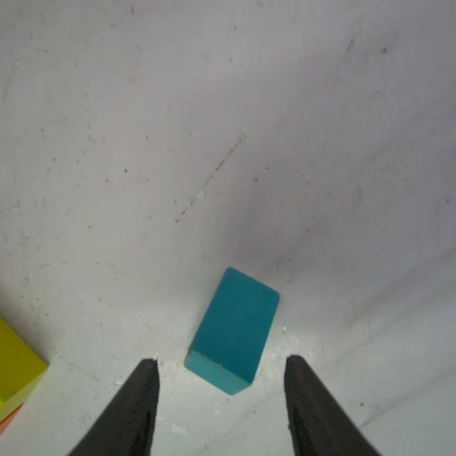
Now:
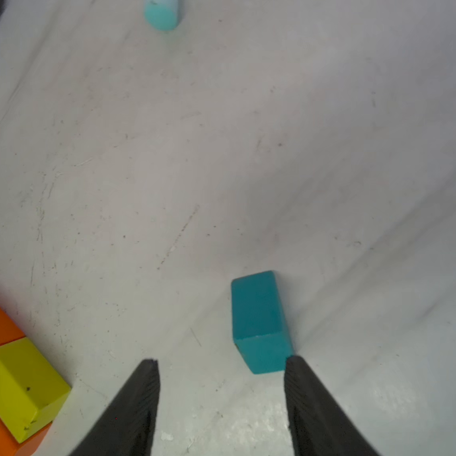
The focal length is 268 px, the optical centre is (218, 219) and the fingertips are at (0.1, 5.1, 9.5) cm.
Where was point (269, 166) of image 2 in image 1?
[362, 85]
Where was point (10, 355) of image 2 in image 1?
out of view
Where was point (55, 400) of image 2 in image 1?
[26, 385]
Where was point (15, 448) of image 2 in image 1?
out of view
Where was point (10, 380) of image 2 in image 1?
out of view
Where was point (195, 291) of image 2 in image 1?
[229, 257]
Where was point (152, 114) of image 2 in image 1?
out of view
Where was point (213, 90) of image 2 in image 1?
out of view
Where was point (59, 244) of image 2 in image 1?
[23, 173]
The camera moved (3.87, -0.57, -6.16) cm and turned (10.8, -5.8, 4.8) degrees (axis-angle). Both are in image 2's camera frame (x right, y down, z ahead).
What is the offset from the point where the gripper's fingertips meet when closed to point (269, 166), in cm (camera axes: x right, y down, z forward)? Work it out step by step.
In image 1: (362, 85)
Lens distortion: small
Without the rotation = (362, 85) rotated by (-10.8, 5.8, -4.8) degrees = (376, 126)
Parallax in x = 376 - 269 = 107 px
Pixels from centre = 376 - 218 = 158 px
Depth = (focal length * move right - pixels from centre * move ahead) / parallax = (268 * 3.87 - 158 * (-6.16)) / 107 = (1037.16 - (-973.28)) / 107 = 2010.44 / 107 = 18.8 cm
Right of the camera: about 3.6 cm
Down from the camera: about -3.5 cm
From the fingertips = (right, down, depth) - fingertips = (3.6, -3.5, 18.8) - (0.1, 5.1, 9.5) = (3.5, -8.6, 9.3) cm
Between the fingers? no
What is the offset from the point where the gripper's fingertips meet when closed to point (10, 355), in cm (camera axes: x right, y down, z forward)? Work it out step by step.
In image 1: out of view, so can't triangulate
Estimated depth: about 20.5 cm
Right of the camera: about -16.0 cm
Down from the camera: about 9.8 cm
From the fingertips = (right, down, depth) - fingertips = (-16.0, 9.8, 20.5) - (0.1, 5.1, 9.5) = (-16.1, 4.7, 11.0) cm
Between the fingers? no
